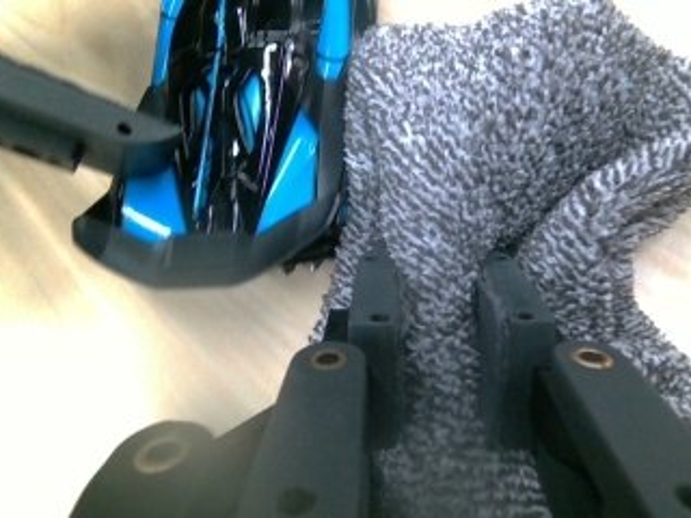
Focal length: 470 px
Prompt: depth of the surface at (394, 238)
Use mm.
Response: 87

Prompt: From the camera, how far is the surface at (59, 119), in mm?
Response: 105

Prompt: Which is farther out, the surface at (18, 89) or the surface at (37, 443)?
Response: surface at (37, 443)

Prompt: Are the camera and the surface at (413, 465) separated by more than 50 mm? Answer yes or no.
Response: Yes.

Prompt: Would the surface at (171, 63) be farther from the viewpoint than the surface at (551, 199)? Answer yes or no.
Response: Yes.

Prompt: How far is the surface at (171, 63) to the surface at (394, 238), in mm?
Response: 92

